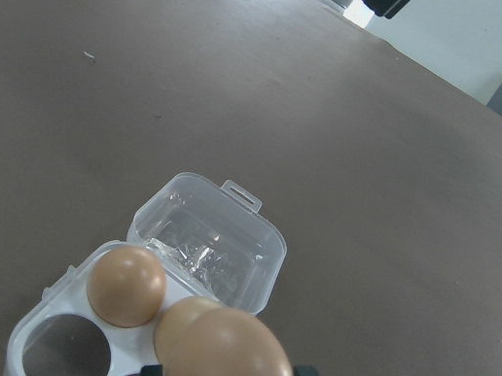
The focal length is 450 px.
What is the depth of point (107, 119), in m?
0.41
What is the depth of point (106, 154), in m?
0.38
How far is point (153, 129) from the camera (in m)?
0.43
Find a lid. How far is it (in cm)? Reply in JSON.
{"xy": [208, 234], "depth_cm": 35.3}
